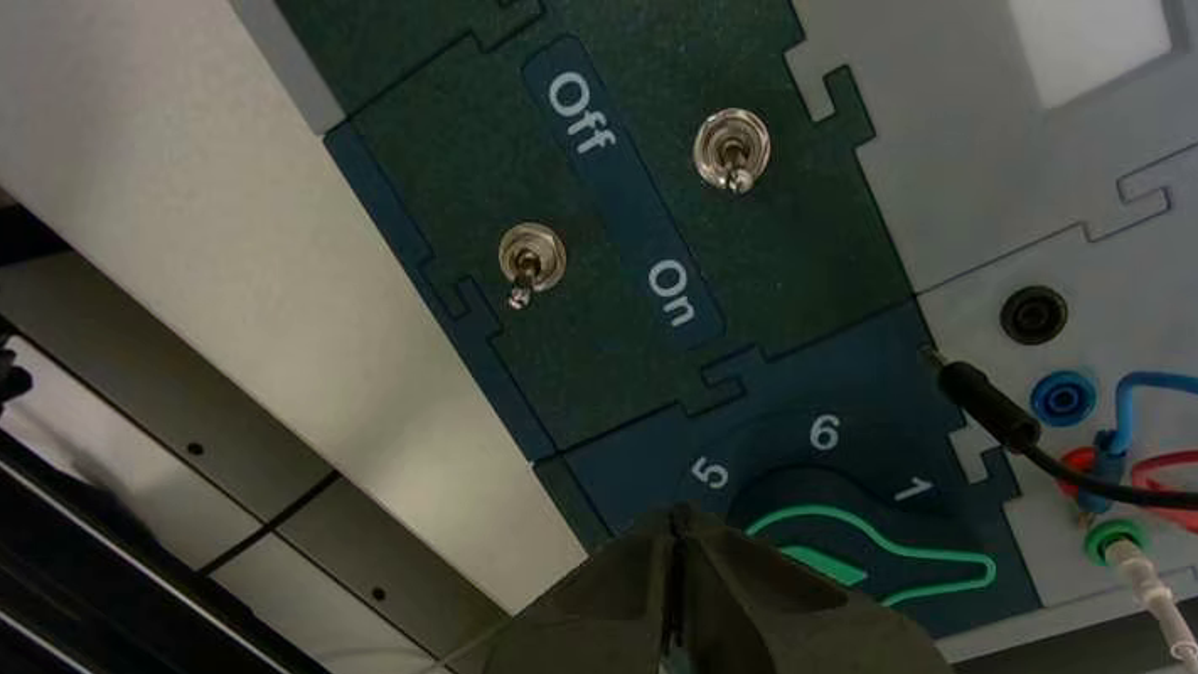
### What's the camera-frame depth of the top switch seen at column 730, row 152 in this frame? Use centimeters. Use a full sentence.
Along the camera's viewing axis, the top switch seen at column 730, row 152 is 16.0 centimetres out.

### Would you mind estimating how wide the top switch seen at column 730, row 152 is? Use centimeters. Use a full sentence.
The width of the top switch seen at column 730, row 152 is 1.7 centimetres.

